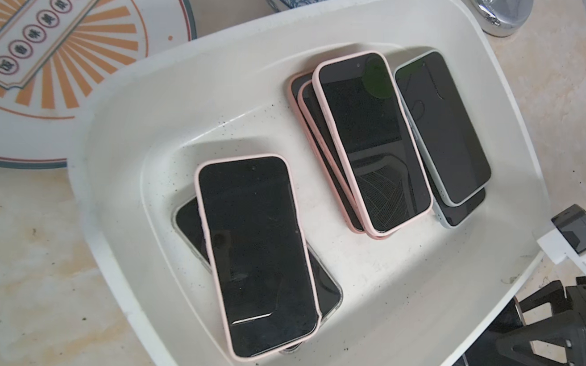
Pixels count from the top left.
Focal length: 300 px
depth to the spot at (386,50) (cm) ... 31.4
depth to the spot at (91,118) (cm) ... 18.7
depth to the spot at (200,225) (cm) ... 25.3
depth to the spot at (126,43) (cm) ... 27.0
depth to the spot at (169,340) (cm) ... 18.3
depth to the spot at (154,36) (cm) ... 27.3
